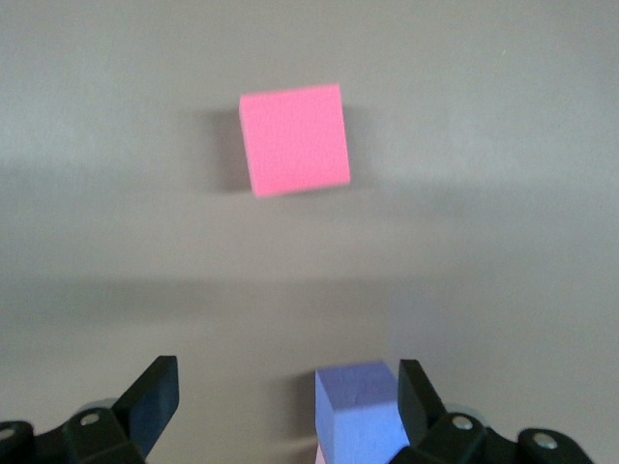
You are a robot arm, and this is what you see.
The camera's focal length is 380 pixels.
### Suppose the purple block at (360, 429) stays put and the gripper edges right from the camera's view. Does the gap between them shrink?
Yes.

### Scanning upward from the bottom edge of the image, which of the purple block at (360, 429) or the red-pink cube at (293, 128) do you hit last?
The red-pink cube.

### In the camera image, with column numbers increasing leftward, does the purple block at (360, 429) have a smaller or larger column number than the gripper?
Smaller.

